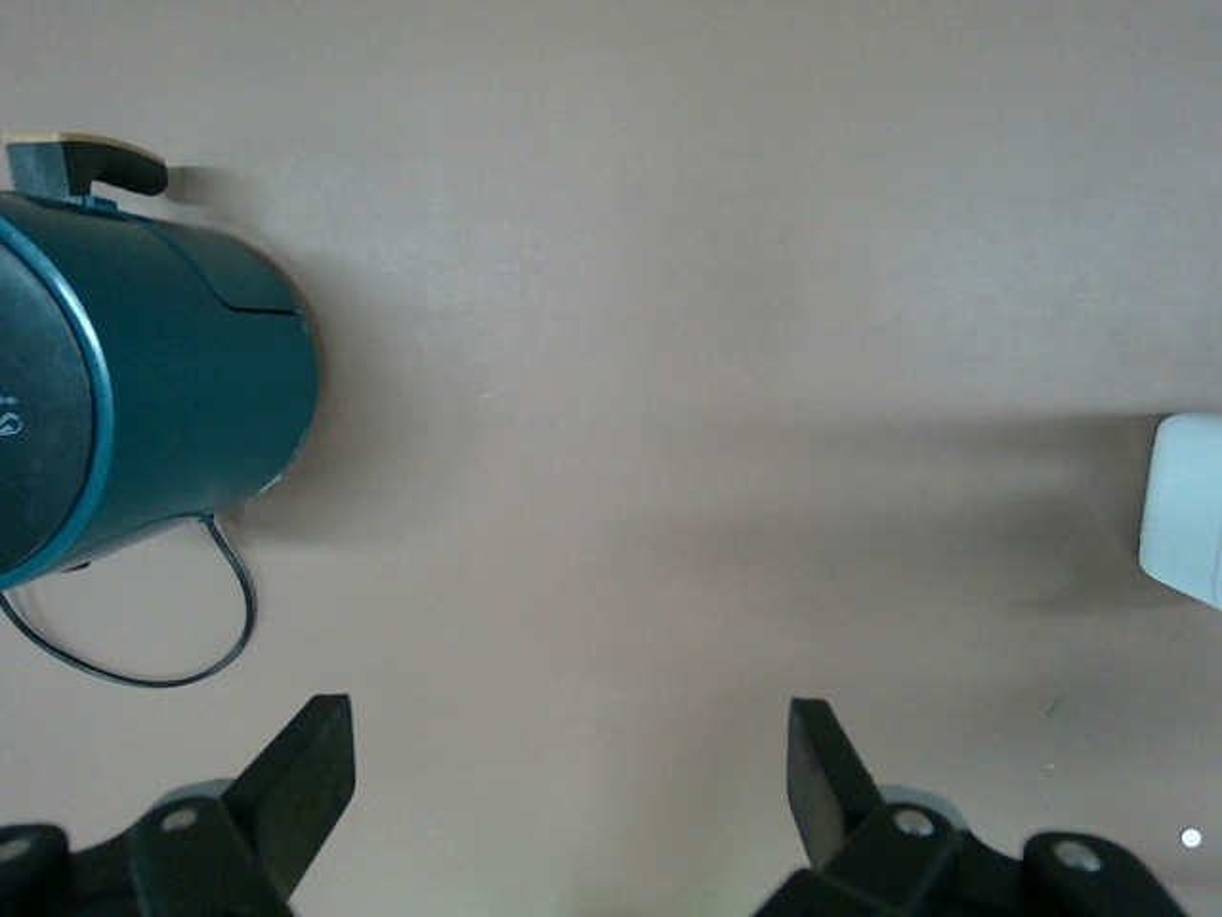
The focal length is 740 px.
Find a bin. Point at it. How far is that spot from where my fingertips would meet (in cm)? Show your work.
Where the fingertips would meet: at (570, 746), depth ≈ 16.4 cm
Bin: at (1184, 507), depth ≈ 56.6 cm
Ahead = object depth - fingertip depth = 56.6 - 16.4 = 40.2 cm
Right of the fingertips ≈ 44.9 cm
Down from the fingertips ≈ -3.1 cm
Straight-line distance = √(ahead² + right² + down²) = √(40.2² + 44.9² + (-3.1)²) = 60.3 cm
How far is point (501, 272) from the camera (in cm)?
59.8
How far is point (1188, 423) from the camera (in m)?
0.58
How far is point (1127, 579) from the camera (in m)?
0.63
